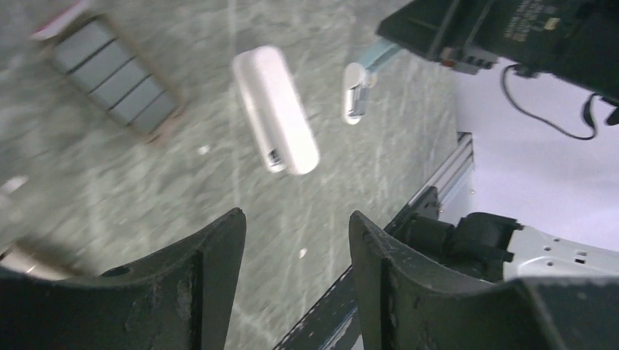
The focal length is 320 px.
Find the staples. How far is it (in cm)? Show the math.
Position in the image: (117, 80)
Edge pixels: (88, 98), (140, 47)
Size in pixels = sqrt((140 - 88)^2 + (98 - 47)^2) = 73 px
Physical size: about 4.6 cm
Depth = focal length * physical size / size in pixels = 320 * 4.6 / 73 = 20.2 cm
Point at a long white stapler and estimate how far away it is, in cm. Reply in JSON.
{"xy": [276, 109], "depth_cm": 24.0}
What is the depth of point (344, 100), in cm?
35.4
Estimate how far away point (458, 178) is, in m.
0.64
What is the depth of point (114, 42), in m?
0.19
